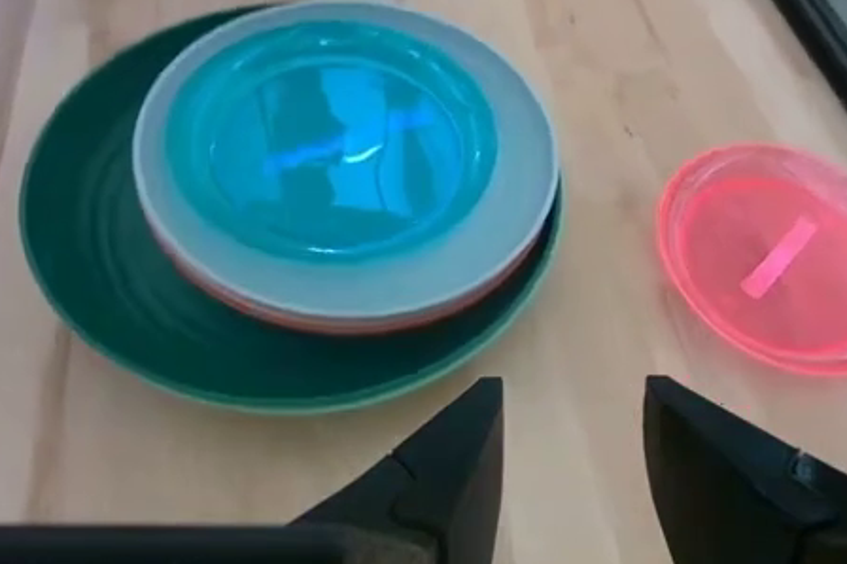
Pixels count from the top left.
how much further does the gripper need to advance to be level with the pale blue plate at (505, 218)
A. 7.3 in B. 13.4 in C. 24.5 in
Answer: A
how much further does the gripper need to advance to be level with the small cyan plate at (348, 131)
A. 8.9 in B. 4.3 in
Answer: A
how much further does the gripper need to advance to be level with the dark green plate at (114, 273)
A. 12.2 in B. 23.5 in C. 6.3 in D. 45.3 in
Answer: C
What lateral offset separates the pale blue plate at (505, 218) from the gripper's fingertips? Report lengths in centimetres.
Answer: 1.3 cm to the left
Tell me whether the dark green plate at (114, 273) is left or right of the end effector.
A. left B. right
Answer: A
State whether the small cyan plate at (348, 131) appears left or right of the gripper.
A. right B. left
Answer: B
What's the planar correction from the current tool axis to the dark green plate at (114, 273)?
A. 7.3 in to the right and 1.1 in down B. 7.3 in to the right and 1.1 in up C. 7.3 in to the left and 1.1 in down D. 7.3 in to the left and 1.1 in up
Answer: C
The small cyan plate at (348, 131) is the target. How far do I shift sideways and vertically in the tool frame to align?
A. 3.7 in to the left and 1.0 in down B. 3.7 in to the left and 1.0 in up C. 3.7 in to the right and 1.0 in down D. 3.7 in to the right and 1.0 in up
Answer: B
